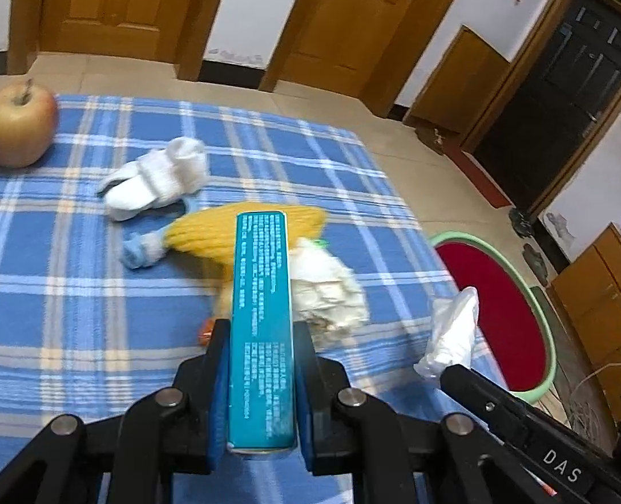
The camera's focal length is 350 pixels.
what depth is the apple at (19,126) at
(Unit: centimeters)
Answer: around 16.9 centimeters
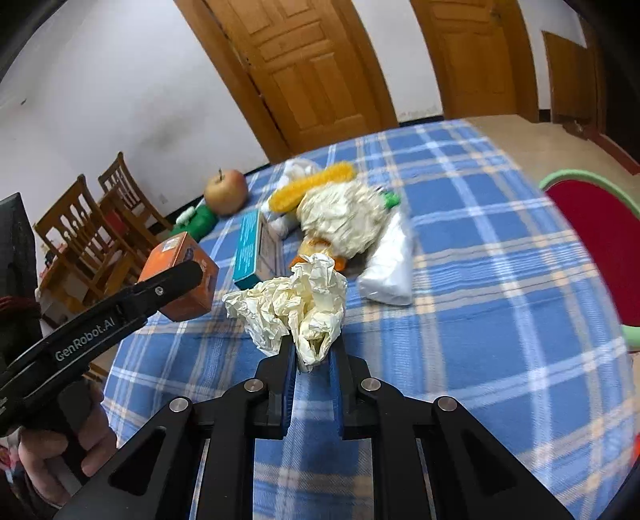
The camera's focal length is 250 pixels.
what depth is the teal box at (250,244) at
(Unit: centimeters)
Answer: around 18.6 centimeters
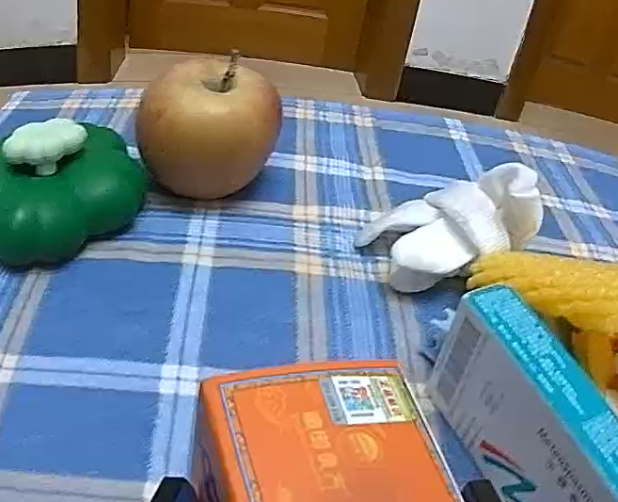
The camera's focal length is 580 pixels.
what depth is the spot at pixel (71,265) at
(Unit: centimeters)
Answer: around 22.9 centimeters
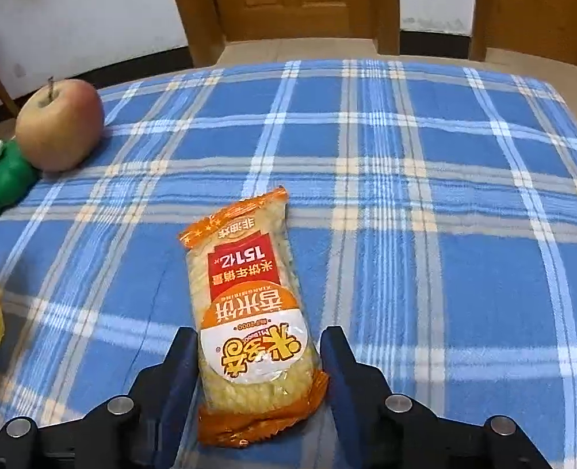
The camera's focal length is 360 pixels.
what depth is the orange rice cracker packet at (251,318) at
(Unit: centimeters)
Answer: around 11.3 centimeters
